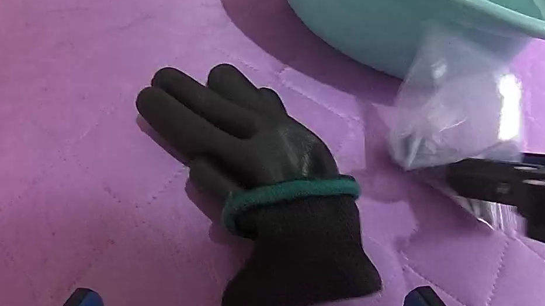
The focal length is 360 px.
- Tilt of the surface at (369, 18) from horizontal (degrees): 70
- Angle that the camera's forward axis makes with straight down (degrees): 36
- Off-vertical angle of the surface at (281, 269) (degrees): 54
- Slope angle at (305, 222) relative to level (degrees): 9
